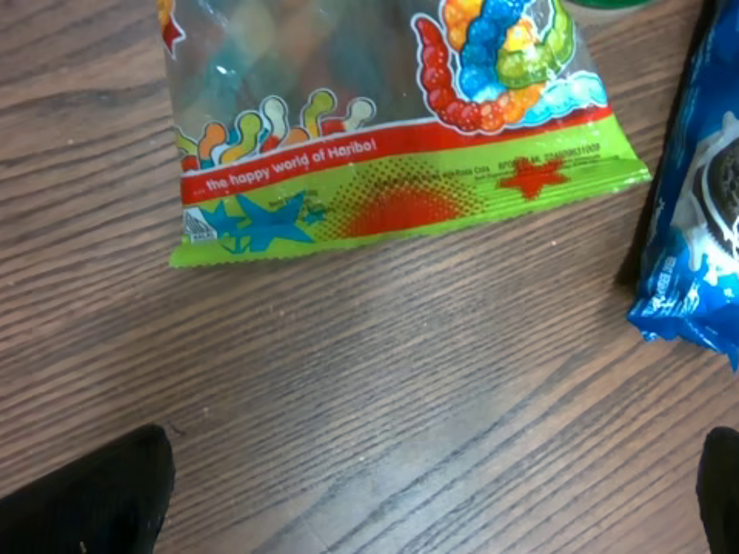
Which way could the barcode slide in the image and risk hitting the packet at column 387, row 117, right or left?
right
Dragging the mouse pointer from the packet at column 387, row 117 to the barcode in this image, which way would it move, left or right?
left
